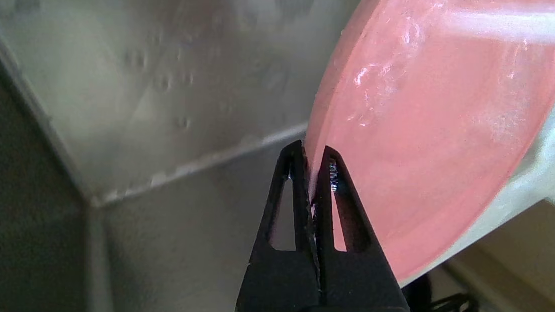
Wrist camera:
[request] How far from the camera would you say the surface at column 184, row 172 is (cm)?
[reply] The surface at column 184, row 172 has a depth from the camera of 40 cm.
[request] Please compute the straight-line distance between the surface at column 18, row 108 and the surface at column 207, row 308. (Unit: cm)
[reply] Taking depth into account, the surface at column 18, row 108 and the surface at column 207, row 308 are 25 cm apart.
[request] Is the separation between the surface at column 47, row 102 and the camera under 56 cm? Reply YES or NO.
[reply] YES
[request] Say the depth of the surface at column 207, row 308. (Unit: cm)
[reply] The distance from the camera to the surface at column 207, row 308 is 28 cm.
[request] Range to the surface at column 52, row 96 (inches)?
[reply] The distance between the lens and the surface at column 52, row 96 is 12 in.
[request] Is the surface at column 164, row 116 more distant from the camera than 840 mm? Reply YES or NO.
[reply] NO
